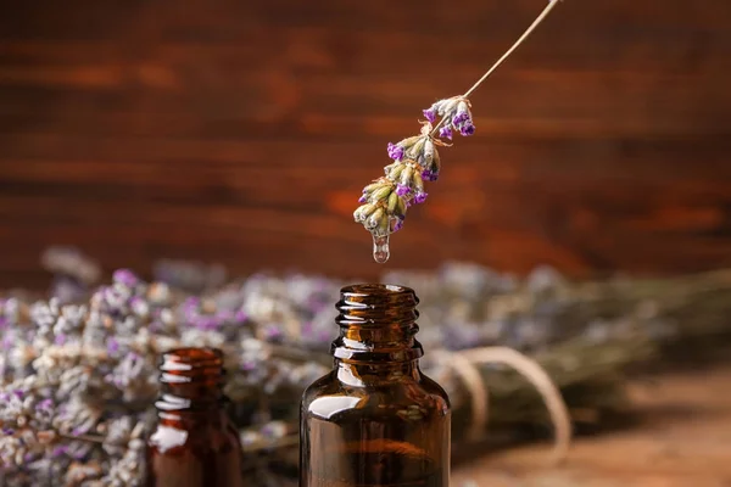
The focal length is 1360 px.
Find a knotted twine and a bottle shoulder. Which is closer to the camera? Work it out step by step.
Knotted twine: at (526, 371), depth ≈ 40.9 cm
Bottle shoulder: at (374, 397), depth ≈ 29.0 cm
Comparison: 29.0 < 40.9
Closer to the camera: bottle shoulder
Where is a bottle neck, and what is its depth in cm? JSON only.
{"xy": [378, 328], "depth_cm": 29.0}
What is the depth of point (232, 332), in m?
0.383
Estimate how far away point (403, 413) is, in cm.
29.0
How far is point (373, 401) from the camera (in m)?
0.290
